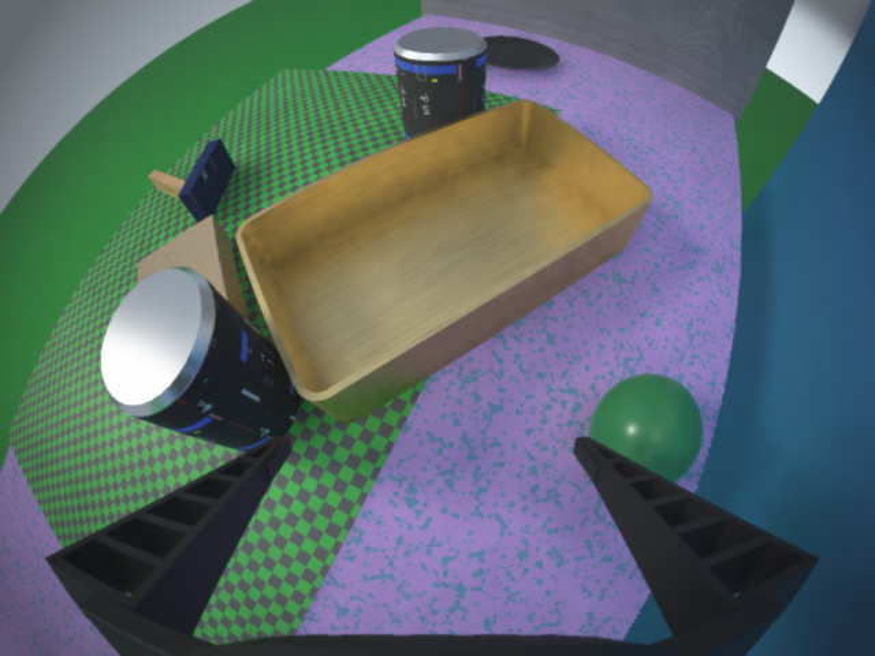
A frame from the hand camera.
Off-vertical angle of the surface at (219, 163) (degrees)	0
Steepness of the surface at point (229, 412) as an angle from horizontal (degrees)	90
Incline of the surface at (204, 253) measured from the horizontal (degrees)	0
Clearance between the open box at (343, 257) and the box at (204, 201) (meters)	0.11
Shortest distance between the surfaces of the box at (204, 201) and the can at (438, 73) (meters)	0.19
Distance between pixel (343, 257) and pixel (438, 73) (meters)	0.16
